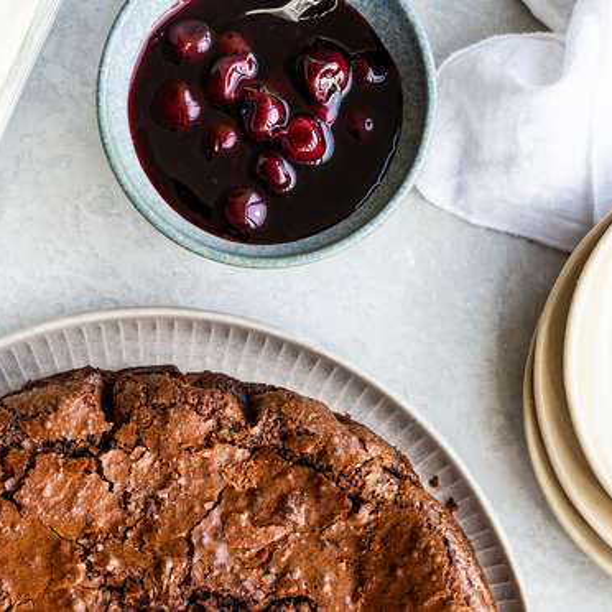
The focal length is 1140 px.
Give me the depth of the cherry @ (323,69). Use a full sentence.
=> Measured from the camera, the cherry @ (323,69) is 17.0 inches away.
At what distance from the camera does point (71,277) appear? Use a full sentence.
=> Point (71,277) sits 18.7 inches from the camera.
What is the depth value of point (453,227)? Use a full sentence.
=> In camera coordinates, point (453,227) has a depth of 19.0 inches.
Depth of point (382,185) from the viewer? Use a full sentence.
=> From the lens, point (382,185) is about 17.4 inches away.
